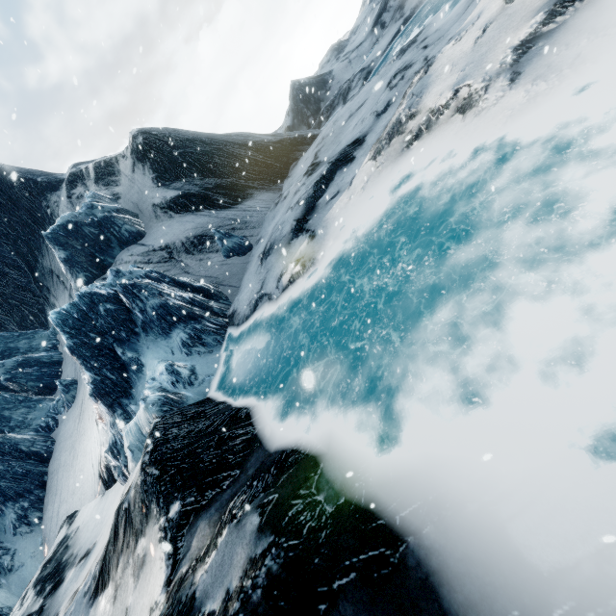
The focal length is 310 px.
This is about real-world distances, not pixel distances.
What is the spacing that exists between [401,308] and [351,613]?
3.72m

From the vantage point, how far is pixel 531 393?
284 centimetres

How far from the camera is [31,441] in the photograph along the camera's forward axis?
1866 centimetres

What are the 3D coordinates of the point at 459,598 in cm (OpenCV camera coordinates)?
(110, 210, 223)

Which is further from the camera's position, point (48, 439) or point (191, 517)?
point (48, 439)

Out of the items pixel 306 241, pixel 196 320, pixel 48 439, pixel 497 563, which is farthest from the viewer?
pixel 48 439

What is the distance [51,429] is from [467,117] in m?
26.5

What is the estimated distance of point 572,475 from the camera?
230 cm

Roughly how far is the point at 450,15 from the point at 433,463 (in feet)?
51.4

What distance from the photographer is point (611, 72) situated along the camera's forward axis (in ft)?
13.1

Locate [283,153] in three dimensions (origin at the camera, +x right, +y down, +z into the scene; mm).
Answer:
(-1776, -11175, 22281)

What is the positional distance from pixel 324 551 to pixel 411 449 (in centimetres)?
133

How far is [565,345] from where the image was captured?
2.85m

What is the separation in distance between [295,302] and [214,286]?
7925mm

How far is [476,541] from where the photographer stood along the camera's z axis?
2.42 m

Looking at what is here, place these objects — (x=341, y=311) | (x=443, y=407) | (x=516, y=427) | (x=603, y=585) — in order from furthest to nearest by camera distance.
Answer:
(x=341, y=311) > (x=443, y=407) > (x=516, y=427) > (x=603, y=585)

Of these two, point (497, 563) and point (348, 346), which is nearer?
point (497, 563)

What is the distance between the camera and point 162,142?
71.8ft

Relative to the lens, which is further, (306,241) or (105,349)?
(105,349)

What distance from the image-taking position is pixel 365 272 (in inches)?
260

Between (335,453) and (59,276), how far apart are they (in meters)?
32.3

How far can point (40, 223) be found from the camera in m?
29.2

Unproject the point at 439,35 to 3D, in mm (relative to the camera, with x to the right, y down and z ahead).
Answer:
(4712, -9787, 11047)
